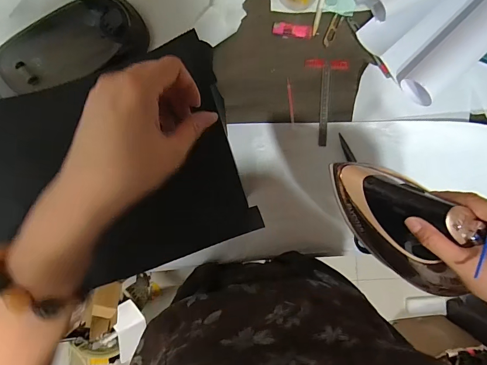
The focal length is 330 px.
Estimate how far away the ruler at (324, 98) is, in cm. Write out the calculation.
Edge pixels: (326, 62), (322, 146)
True span ~ 16.5 cm
Apparent span = sqrt((326 - 322)**2 + (146 - 62)**2) = 84 px
Depth = focal length * true span / apparent span = 330 * 16.5 / 84 = 64.8 cm
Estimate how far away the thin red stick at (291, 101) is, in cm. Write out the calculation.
Edge pixels: (288, 78), (293, 123)
True span ~ 8.9 cm
Apparent span = sqrt((293 - 288)**2 + (123 - 78)**2) = 45 px
Depth = focal length * true span / apparent span = 330 * 8.9 / 45 = 65.3 cm
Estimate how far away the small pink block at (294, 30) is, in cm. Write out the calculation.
Edge pixels: (272, 28), (311, 34)
True span ~ 7.8 cm
Apparent span = sqrt((311 - 272)**2 + (34 - 28)**2) = 39 px
Depth = focal length * true span / apparent span = 330 * 7.8 / 39 = 66.0 cm
